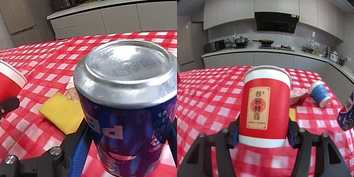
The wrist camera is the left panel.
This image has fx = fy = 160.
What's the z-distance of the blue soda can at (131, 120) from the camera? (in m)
0.070 m
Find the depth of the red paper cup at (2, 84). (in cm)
22.1 cm
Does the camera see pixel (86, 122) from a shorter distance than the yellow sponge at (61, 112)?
Yep
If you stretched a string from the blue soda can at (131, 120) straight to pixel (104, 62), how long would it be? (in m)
0.033 m
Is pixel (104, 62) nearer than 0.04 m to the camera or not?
Nope
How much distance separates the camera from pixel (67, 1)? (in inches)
80.1 in
